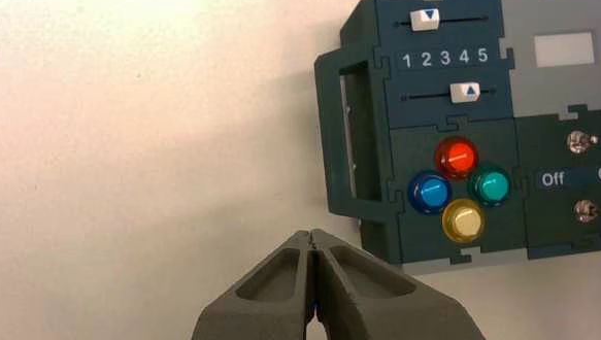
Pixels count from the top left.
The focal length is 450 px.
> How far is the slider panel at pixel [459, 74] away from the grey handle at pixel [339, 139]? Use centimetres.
10.3
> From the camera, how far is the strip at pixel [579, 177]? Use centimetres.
35.0
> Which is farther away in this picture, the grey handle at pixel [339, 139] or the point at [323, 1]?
point at [323, 1]
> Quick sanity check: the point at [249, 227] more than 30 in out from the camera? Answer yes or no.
No
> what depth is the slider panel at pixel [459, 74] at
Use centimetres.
33.7
